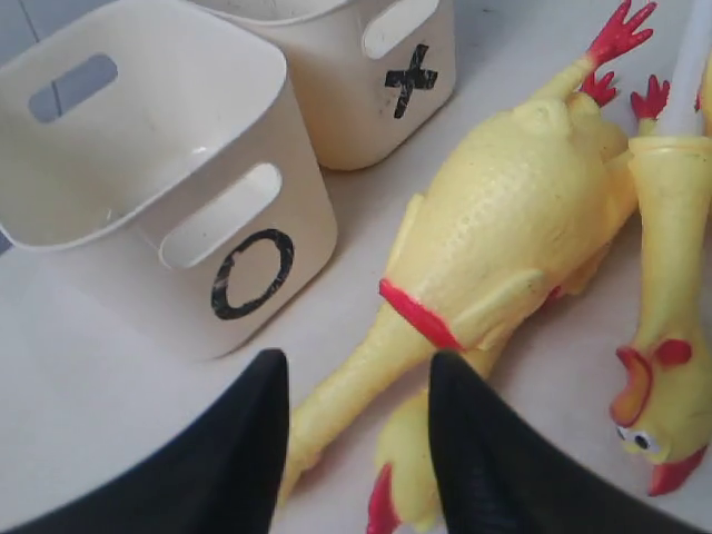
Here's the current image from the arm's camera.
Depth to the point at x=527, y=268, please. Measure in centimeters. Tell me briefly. It's 25.4 cm away.
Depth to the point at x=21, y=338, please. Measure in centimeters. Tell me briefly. It's 43.8 cm away.
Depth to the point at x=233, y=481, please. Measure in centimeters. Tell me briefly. It's 7.3 cm away.
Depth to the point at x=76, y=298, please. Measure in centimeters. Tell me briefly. It's 45.1 cm away.
